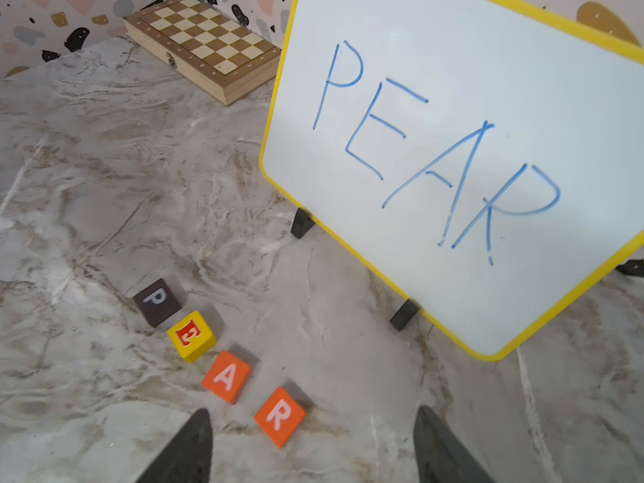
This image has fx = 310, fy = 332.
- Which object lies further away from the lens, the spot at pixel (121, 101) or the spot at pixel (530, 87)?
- the spot at pixel (121, 101)
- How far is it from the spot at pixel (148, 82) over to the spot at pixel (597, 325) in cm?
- approx. 62.6 cm
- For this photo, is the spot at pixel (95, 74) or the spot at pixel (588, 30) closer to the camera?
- the spot at pixel (588, 30)
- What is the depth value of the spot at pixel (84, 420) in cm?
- approx. 24.1 cm
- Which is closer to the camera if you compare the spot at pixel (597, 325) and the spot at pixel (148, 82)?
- the spot at pixel (597, 325)
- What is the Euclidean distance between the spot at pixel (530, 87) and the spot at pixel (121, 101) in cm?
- approx. 48.6 cm
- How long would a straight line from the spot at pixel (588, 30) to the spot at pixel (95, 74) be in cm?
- approx. 57.9 cm
